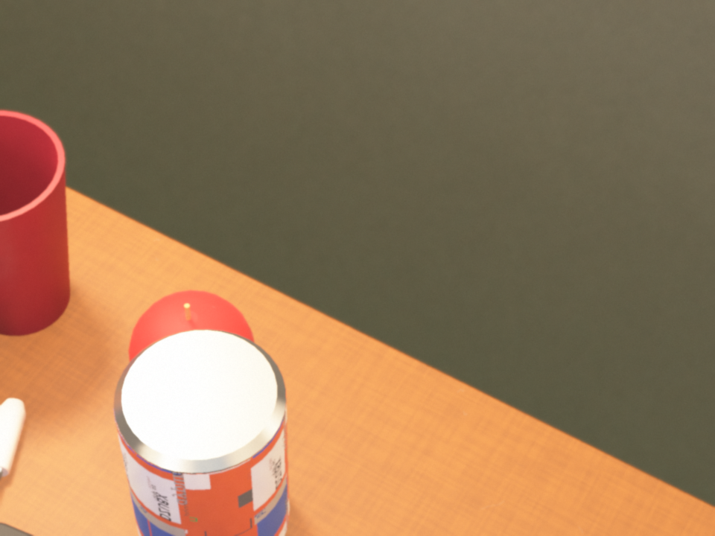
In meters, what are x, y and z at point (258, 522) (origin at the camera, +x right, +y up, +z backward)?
(-0.045, -0.115, -0.619)

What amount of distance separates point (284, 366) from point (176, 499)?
0.511 ft

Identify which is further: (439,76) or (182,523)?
(439,76)

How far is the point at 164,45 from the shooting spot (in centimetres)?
124.2

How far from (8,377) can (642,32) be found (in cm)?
49.2

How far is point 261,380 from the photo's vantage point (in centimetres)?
59.2

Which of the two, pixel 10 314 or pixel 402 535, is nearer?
pixel 402 535

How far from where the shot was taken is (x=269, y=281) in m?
1.423

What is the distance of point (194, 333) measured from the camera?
1.992ft

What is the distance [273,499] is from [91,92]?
82.1cm

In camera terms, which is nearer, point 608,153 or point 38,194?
point 38,194

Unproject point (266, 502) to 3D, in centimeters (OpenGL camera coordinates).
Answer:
(-4.1, -10.4, -61.2)

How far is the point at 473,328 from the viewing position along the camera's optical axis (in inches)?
50.77

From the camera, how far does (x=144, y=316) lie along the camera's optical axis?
68.7 centimetres

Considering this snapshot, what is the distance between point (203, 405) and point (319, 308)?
82.6 cm

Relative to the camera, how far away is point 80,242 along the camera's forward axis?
0.781m

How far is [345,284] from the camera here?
1.352 meters
